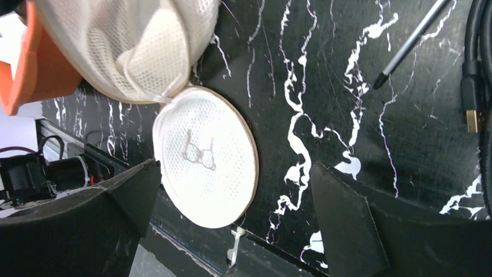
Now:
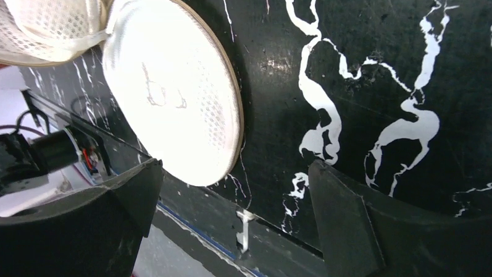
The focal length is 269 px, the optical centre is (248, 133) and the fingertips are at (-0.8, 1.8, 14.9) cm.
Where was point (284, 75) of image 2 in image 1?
[280, 131]
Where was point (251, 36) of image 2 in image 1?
[262, 106]
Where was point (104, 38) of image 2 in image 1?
[166, 102]
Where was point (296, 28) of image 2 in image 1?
[289, 106]
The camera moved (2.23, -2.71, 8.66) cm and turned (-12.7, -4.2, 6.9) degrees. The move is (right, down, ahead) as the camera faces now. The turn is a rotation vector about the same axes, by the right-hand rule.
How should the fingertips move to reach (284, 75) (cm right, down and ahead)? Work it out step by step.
Match in image 1: (280, 131)
Lens distortion: small
Corrected for the turn = (280, 131) rotated by (12.7, 4.2, -6.9) degrees = (297, 65)
Disparity in x = 297 - 284 = 13 px
Pixels from centre = 297 - 248 = 49 px
Depth = (focal length * move right - pixels from centre * move ahead) / disparity = (269 * 2.23 - 49 * 8.66) / 13 = (599.87 - 424.34) / 13 = 175.53 / 13 = 13.5 cm
Right of the camera = (x - centre x) * depth / focal length = (284 - 248) * 13.5 / 269 = 1.8 cm
Down from the camera = (y - centre y) * depth / focal length = (75 - 133) * 13.5 / 269 = -2.9 cm
Offset = (right, down, depth) - fingertips = (1.8, -2.9, 13.5) - (-0.8, 1.8, 14.9) = (2.6, -4.7, -1.4) cm
Would closing now pinch that exact spot? no
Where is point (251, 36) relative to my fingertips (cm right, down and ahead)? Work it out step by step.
Match in image 1: (262, 106)
Lens distortion: small
Corrected for the turn = (262, 106) rotated by (12.7, 4.2, -6.9) degrees = (276, 40)
Disparity in x = 276 - 251 = 25 px
Pixels from centre = 276 - 248 = 28 px
Depth = (focal length * move right - pixels from centre * move ahead) / disparity = (269 * 2.23 - 28 * 8.66) / 25 = (599.87 - 242.48) / 25 = 357.39 / 25 = 14.3 cm
Right of the camera = (x - centre x) * depth / focal length = (251 - 248) * 14.3 / 269 = 0.2 cm
Down from the camera = (y - centre y) * depth / focal length = (36 - 133) * 14.3 / 269 = -5.2 cm
Offset = (right, down, depth) - fingertips = (0.2, -5.2, 14.3) - (-0.8, 1.8, 14.9) = (1.0, -7.0, -0.6) cm
Would closing now pinch that exact spot? no
